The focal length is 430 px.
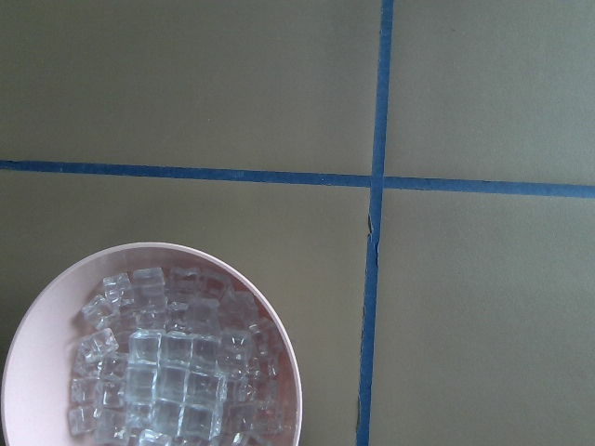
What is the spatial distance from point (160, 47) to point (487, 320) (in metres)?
0.376

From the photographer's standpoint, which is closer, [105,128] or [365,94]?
[365,94]

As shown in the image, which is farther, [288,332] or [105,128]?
[105,128]

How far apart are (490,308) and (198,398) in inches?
9.46

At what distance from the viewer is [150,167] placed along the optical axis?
1.287 ft

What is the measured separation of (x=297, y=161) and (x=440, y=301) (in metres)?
0.169

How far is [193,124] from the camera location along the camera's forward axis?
39.0cm

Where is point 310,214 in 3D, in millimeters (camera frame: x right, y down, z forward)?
(11, -6, 373)

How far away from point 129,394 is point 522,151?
1.205 ft

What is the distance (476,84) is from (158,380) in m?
0.351

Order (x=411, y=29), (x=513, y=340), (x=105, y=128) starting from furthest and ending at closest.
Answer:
1. (x=105, y=128)
2. (x=411, y=29)
3. (x=513, y=340)

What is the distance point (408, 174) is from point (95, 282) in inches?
10.40

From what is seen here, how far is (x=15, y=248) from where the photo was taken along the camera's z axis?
40.0 centimetres

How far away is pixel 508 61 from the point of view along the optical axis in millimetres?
364

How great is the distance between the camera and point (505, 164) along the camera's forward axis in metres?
0.358

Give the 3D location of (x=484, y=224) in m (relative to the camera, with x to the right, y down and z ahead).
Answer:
(0.154, 0.002, 0.357)

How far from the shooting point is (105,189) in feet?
1.296

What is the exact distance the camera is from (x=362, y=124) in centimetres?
37.4

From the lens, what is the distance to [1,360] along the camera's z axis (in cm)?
39.1

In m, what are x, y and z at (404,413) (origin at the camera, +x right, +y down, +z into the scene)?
(0.087, 0.158, 0.352)

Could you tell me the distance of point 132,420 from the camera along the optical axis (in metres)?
0.322

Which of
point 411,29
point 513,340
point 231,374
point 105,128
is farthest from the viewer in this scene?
point 105,128

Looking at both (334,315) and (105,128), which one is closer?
(334,315)
